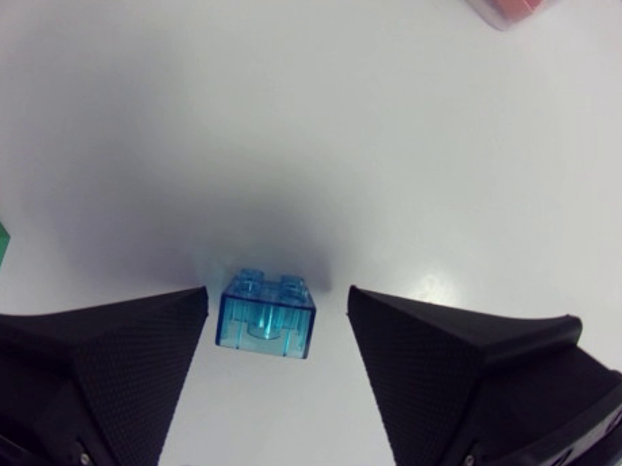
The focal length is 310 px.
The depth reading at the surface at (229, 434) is 0.130 m.
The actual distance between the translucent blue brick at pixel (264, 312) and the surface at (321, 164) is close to 0.065 m.
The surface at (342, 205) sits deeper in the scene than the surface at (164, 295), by 0.039 m.
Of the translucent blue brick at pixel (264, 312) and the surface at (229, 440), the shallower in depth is the translucent blue brick at pixel (264, 312).
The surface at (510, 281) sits 0.140 m from the camera.
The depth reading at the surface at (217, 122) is 0.121 m.
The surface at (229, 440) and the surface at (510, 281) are 0.168 m apart.
